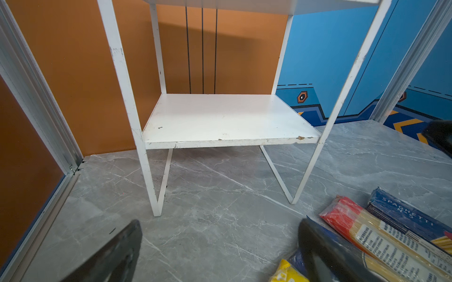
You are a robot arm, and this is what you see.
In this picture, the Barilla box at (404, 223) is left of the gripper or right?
right
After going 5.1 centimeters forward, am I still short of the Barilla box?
yes
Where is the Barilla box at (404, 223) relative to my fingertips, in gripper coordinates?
33.5 centimeters to the right, then 17.0 centimeters down, then 12.6 centimeters forward
